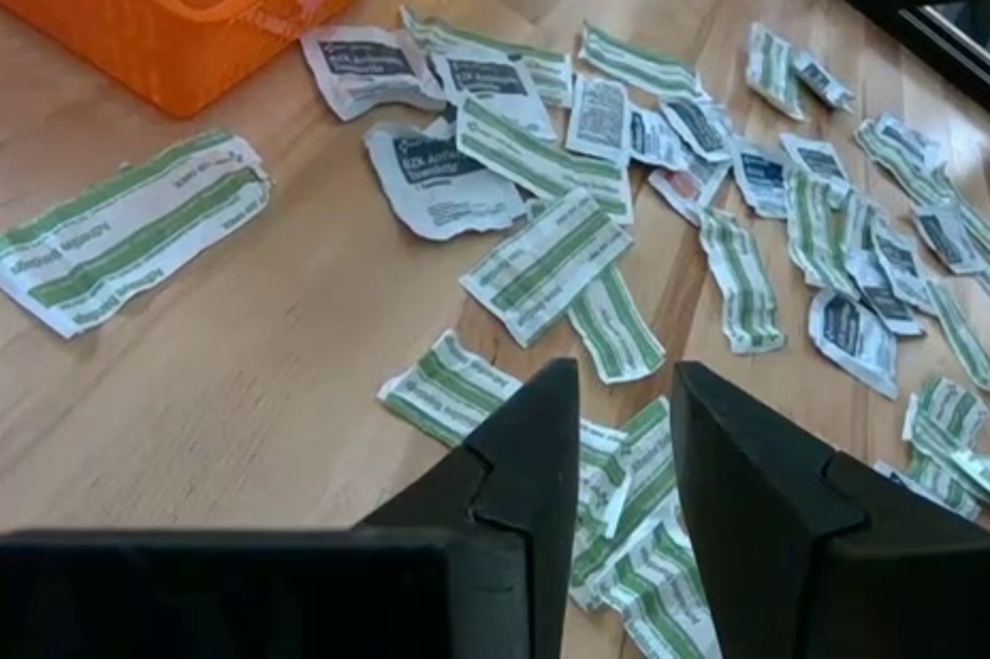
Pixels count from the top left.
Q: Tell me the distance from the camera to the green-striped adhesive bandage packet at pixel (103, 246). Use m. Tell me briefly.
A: 0.199 m.
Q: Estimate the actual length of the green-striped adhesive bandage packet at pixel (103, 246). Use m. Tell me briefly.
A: 0.081 m or so.
